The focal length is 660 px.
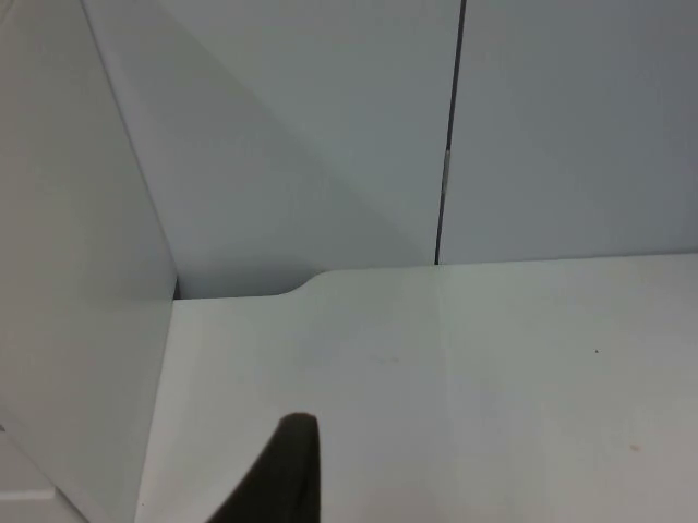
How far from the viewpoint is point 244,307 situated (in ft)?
2.06

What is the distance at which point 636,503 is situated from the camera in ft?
1.61

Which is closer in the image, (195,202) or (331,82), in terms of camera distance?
(331,82)

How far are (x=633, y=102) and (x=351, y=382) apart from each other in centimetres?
31.6

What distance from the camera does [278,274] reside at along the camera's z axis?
65.6 cm

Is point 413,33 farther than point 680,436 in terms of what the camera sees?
No

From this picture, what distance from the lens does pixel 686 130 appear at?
0.54m

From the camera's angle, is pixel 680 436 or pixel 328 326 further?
pixel 328 326

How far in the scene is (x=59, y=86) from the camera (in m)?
0.40

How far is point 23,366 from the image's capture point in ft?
1.13

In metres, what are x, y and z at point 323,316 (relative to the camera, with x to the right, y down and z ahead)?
(-0.023, 0.033, 0.617)

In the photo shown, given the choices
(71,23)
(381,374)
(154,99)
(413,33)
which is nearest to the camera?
(71,23)

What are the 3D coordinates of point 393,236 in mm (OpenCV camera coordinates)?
(43, -41, 622)

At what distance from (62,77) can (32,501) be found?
265 mm

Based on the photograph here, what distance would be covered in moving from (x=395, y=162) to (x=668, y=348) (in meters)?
0.29

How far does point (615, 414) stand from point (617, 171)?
204 millimetres

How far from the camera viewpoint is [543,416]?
541 mm

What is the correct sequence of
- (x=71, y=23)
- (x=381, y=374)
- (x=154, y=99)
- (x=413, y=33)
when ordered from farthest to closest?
(x=381, y=374) → (x=154, y=99) → (x=413, y=33) → (x=71, y=23)

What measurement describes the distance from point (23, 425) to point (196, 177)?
268 mm

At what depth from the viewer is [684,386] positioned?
21.92 inches

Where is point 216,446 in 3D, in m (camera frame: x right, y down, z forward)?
(-0.105, 0.133, 0.534)

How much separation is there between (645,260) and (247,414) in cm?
40.7

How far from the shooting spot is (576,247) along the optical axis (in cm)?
64.4
